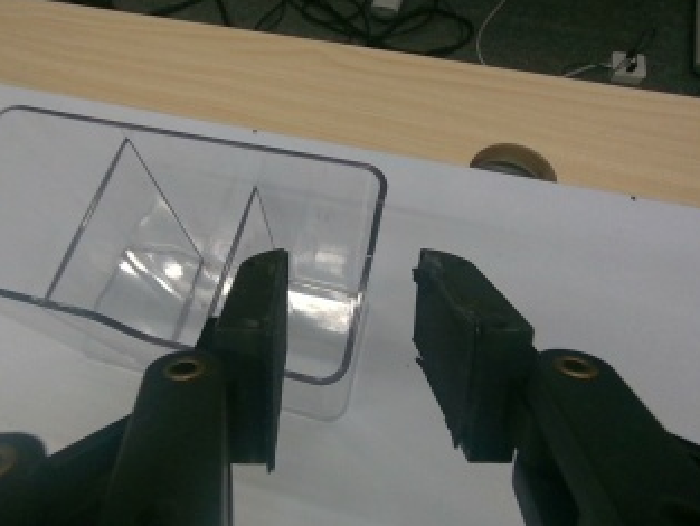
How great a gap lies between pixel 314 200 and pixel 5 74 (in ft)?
0.97

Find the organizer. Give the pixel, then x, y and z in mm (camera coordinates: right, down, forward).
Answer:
(139, 218), at (-75, -16, 168)

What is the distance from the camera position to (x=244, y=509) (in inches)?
7.60

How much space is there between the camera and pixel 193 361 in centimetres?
6.6

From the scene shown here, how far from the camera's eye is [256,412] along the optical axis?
0.228ft

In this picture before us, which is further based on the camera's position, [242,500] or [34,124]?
[242,500]

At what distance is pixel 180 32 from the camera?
330mm

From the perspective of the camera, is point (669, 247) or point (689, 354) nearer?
point (689, 354)

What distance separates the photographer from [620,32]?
3.916ft

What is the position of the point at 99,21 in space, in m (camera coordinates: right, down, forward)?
(-0.182, -0.175, 0.336)

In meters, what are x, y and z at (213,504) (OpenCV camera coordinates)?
(-0.014, 0.024, 0.047)

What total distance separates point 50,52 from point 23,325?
0.21 metres

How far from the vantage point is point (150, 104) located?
30.5cm

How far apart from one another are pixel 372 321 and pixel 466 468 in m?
0.07

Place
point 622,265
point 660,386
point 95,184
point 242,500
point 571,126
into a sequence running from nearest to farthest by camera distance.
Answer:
1. point 95,184
2. point 242,500
3. point 660,386
4. point 622,265
5. point 571,126

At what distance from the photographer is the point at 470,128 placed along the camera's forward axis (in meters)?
0.30

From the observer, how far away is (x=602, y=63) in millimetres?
1146
